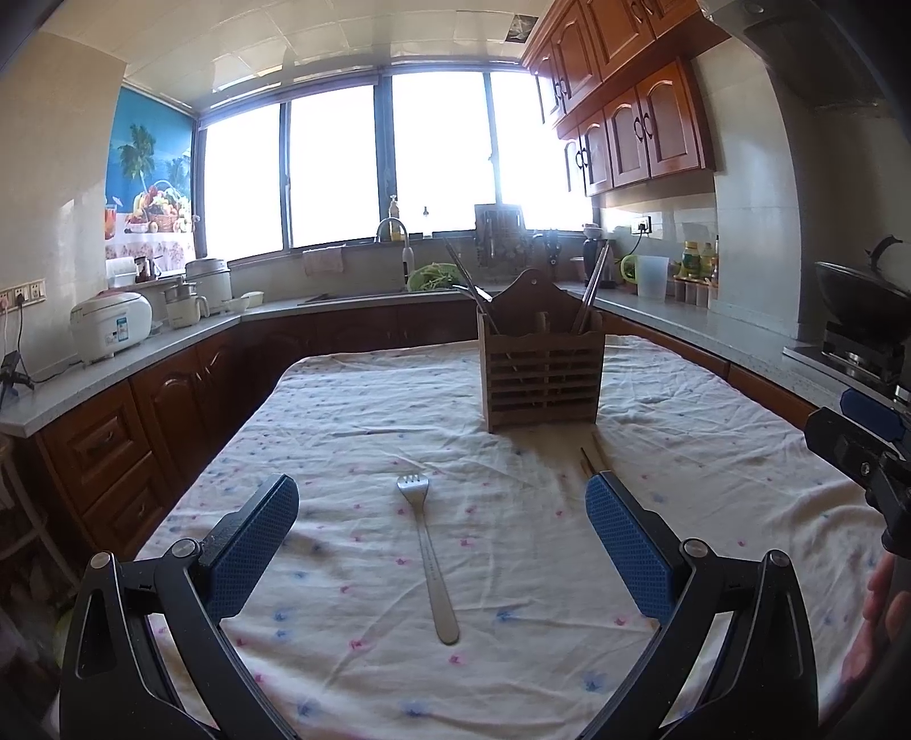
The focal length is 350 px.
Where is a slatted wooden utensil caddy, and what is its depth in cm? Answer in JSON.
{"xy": [539, 376], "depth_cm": 39.0}
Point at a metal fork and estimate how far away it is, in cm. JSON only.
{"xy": [413, 486], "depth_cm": 29.7}
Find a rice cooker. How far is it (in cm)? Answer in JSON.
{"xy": [210, 273], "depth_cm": 148.4}
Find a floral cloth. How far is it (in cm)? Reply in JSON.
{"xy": [333, 633], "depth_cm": 16.6}
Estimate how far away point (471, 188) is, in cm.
190.9
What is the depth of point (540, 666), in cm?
13.9
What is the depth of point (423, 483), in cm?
30.3
